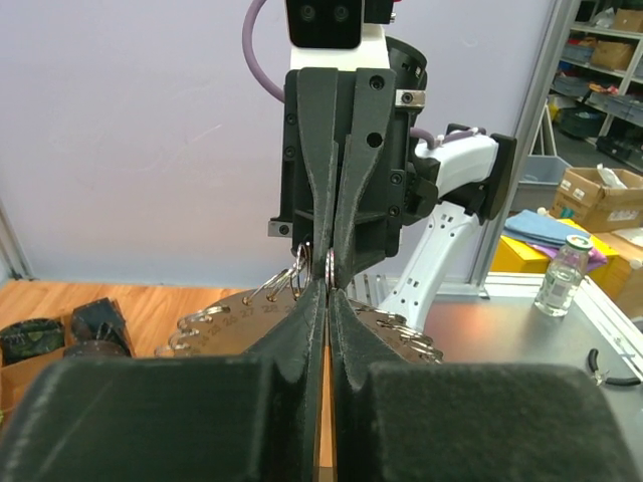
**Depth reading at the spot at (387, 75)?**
20 cm

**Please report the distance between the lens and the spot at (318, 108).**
20 cm

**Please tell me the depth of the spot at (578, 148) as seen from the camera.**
451 cm

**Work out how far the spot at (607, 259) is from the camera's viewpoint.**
120 cm

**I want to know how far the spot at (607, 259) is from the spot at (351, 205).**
134 cm

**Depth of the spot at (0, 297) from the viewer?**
77 cm

